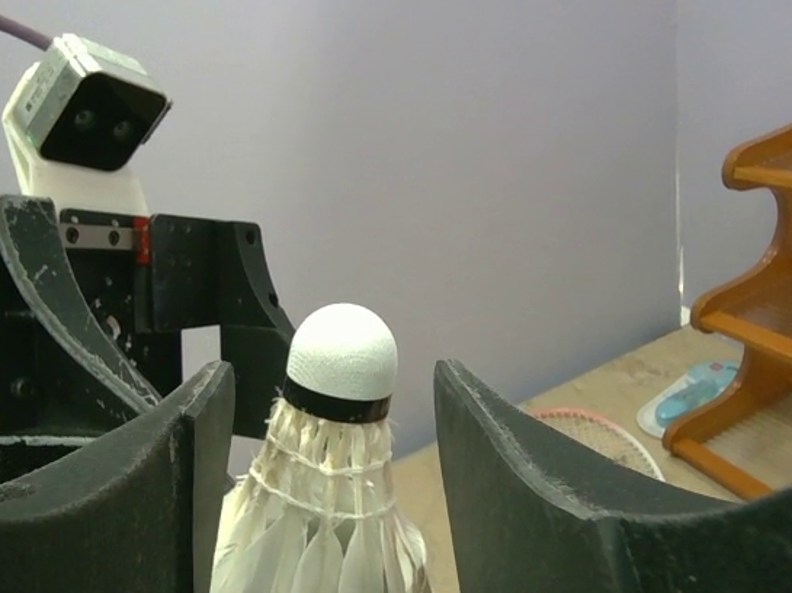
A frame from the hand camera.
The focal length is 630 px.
From the fingertips, the distance to the shuttlecock comes to 1.6 inches.
Centering the tool tip on the white cork calls for a sideways translation of 0.1 inches right.
